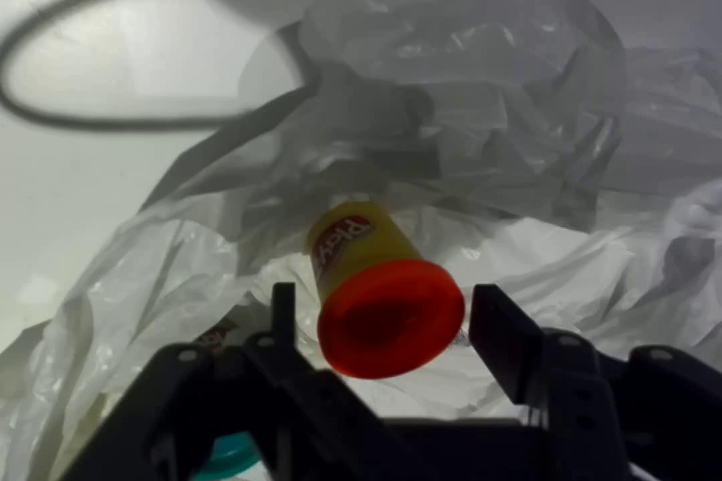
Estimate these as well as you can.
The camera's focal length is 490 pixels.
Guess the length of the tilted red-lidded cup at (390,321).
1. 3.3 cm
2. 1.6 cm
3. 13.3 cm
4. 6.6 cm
4. 6.6 cm
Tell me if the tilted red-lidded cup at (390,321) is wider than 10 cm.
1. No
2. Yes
1. No
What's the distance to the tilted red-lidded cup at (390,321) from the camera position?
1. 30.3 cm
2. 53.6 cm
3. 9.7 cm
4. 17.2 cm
4. 17.2 cm
